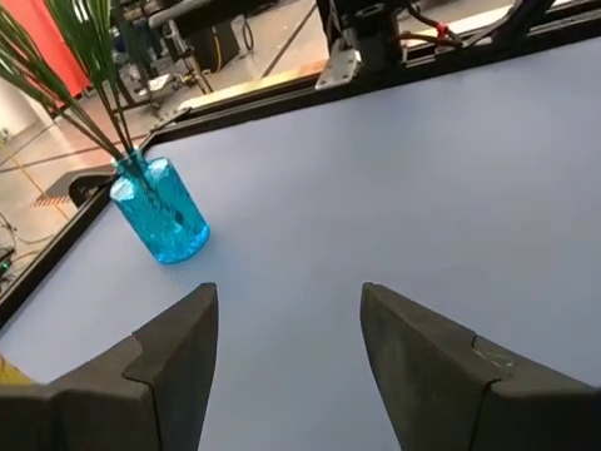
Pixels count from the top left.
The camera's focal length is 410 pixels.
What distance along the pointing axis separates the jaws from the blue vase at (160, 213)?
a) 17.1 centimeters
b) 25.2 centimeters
b
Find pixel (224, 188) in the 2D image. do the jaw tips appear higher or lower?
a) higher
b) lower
b
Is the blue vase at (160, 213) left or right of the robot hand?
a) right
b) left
b
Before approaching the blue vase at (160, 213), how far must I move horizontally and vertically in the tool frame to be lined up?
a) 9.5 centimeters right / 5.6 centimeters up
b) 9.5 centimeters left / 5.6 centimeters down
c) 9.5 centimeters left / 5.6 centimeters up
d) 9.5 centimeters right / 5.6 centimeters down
b
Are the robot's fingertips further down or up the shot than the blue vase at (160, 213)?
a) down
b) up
a
